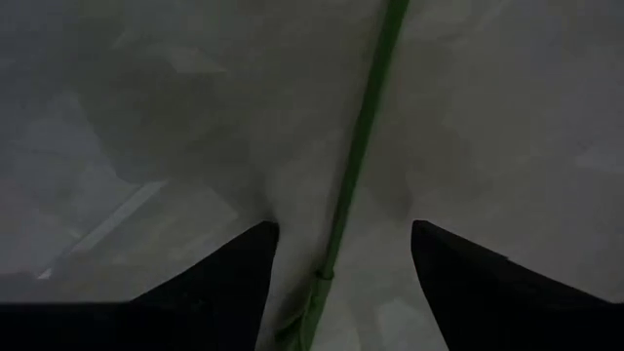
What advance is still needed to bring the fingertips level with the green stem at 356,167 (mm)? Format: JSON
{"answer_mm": 5}
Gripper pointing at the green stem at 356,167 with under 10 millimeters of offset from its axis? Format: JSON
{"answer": false}
